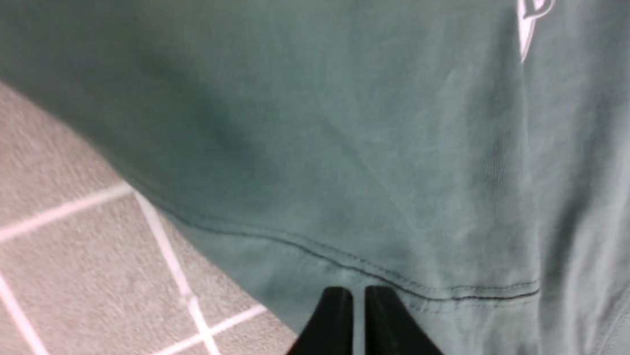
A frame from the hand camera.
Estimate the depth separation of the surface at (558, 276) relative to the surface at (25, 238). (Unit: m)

0.050 meters

